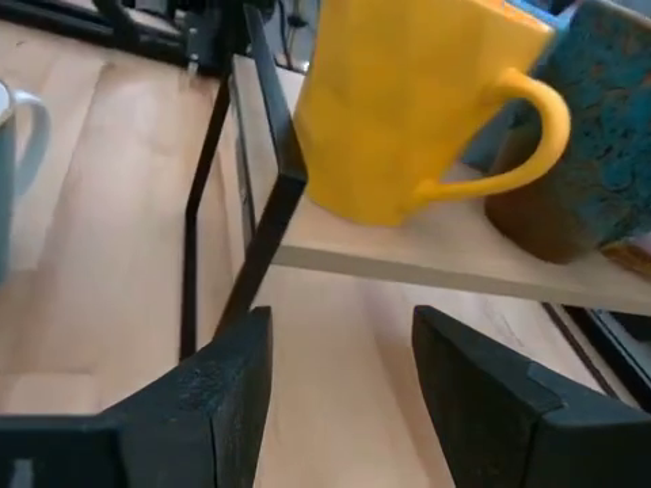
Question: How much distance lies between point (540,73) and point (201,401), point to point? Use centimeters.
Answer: Roughly 22.9 centimeters.

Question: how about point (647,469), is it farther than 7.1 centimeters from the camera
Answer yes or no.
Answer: No.

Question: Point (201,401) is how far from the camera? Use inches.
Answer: Roughly 2.3 inches.

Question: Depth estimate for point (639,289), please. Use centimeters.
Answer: Roughly 26.5 centimeters.

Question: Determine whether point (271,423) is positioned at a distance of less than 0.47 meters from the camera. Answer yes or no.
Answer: Yes.

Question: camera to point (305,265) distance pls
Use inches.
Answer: Roughly 7.2 inches.

